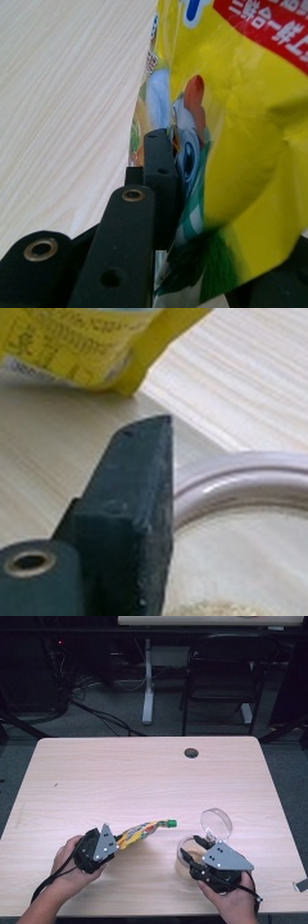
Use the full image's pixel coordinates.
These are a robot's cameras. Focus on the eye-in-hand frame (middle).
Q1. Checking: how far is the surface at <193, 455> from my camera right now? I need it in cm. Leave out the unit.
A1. 26.6

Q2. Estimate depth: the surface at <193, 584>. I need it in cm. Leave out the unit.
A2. 21.8

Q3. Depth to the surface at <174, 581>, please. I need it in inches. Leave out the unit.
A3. 8.6

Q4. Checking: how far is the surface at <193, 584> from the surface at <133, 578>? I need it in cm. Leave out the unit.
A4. 14.7

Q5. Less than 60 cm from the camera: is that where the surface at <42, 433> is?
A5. Yes.

